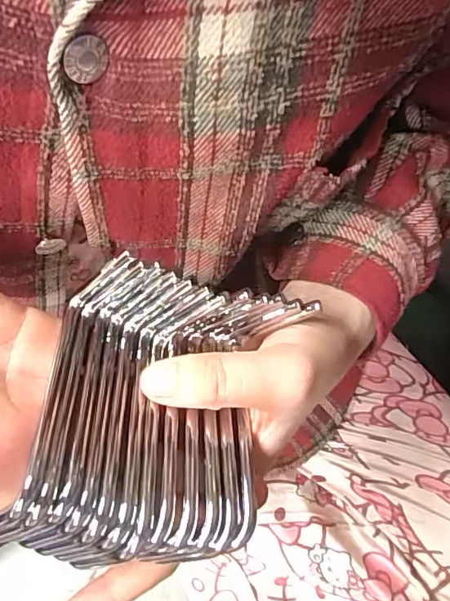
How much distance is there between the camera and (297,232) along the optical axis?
0.286 metres

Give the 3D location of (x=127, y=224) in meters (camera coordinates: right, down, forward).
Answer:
(-0.048, -0.037, 0.234)

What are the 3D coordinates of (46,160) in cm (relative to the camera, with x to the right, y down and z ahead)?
(-7.5, -5.9, 19.8)

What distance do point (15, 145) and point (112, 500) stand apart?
0.141 metres

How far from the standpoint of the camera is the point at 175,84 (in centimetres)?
17.3

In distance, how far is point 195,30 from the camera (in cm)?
16.2

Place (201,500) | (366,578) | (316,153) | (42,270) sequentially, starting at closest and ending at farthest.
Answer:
(201,500)
(316,153)
(42,270)
(366,578)

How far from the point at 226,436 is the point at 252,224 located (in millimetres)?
101

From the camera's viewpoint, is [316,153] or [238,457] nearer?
[238,457]

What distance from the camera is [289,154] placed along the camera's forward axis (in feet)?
0.673

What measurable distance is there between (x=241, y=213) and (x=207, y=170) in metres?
0.033

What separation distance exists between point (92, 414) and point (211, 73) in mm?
128

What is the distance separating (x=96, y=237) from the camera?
245 millimetres

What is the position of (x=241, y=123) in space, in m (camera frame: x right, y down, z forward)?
(0.005, -0.066, 0.185)

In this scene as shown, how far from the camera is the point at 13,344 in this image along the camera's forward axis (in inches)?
6.94

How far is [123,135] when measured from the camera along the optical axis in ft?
0.614

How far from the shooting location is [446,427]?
16.62 inches

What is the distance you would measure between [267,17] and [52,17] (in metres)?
0.070

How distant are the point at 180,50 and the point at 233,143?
0.039 m

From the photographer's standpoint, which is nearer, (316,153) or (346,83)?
(346,83)

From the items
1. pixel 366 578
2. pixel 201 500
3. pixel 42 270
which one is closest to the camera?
pixel 201 500

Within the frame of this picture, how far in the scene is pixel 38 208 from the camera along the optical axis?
22.3 cm

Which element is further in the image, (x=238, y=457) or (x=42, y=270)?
(x=42, y=270)
